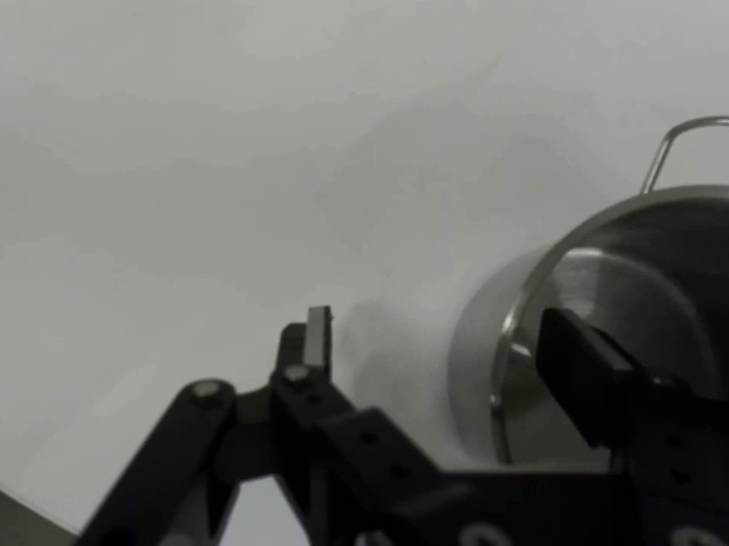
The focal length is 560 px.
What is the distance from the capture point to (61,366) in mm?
184

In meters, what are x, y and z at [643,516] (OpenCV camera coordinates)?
(0.039, 0.034, 0.080)

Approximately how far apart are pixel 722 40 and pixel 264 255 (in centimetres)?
17.5

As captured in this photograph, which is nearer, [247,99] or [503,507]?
[503,507]

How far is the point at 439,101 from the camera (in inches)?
7.66

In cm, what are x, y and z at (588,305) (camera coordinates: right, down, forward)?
(7.3, 1.1, 18.6)

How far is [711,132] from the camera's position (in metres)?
0.199

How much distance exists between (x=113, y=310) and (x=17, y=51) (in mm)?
97

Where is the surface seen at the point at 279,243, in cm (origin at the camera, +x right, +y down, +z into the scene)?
(-2.9, -1.0, 18.9)

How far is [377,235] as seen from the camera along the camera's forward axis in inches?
7.52

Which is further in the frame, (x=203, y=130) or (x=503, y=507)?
(x=203, y=130)

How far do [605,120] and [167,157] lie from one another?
0.151 metres

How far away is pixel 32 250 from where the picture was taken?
185 millimetres

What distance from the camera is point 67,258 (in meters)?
0.186

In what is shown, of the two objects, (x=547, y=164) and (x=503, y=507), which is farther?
(x=547, y=164)

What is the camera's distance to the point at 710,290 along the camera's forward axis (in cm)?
17.8

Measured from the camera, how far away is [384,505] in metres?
0.081

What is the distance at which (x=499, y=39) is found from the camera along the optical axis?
0.197 metres

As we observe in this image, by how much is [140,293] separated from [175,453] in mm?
105

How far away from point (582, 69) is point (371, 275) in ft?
0.335

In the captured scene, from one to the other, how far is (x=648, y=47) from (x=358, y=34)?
0.101 meters
